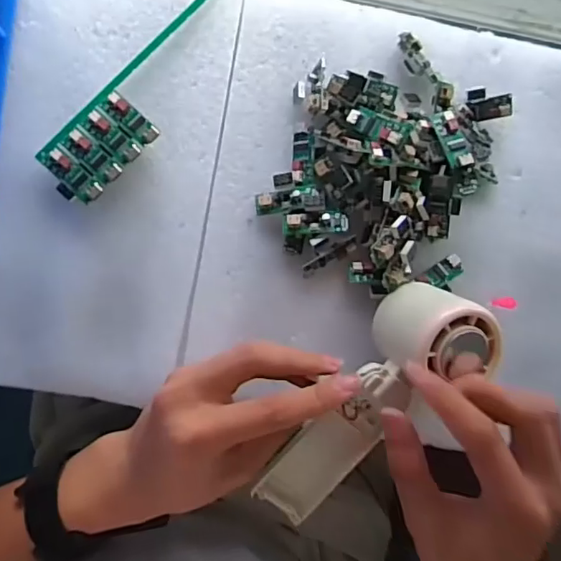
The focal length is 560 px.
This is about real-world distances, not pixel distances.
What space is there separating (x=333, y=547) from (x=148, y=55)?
1.374 feet

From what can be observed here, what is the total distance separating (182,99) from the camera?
0.350 meters

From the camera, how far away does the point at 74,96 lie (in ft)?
1.121

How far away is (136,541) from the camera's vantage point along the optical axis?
37.5cm

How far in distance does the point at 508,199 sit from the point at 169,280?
229 mm

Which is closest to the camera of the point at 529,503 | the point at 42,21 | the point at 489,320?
the point at 529,503

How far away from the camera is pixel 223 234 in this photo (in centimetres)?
35.1

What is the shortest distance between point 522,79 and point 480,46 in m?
0.037

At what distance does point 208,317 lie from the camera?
1.145 feet

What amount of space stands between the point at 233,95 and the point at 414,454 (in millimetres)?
238

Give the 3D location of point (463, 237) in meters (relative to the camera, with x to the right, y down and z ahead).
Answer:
(0.120, -0.028, 0.368)

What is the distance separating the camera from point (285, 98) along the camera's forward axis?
0.356 meters

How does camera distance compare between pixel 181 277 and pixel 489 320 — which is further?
pixel 181 277

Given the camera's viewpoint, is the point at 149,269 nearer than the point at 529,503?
No

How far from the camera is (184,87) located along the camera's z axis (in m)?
0.351

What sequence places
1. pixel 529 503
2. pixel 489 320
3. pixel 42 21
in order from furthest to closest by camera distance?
pixel 42 21 > pixel 489 320 > pixel 529 503

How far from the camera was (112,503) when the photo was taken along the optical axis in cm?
31.7

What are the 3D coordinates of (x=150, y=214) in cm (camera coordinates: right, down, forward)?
(-8.1, -4.1, 34.8)

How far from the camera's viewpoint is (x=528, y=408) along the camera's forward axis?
274 mm

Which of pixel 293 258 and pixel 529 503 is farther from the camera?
pixel 293 258

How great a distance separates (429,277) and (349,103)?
12.0 centimetres

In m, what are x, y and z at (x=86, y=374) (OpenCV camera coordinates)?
(-0.120, 0.058, 0.347)

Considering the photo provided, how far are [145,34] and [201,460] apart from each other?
0.257 metres
